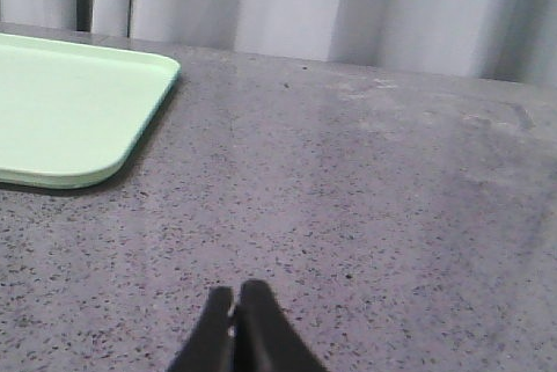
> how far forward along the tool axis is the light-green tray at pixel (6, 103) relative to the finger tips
The light-green tray at pixel (6, 103): 315 millimetres.
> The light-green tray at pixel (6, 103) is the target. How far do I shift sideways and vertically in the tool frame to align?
Move the gripper 173 millimetres to the left and 31 millimetres down.
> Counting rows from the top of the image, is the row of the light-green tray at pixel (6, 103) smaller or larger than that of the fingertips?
The row number is smaller for the light-green tray at pixel (6, 103).
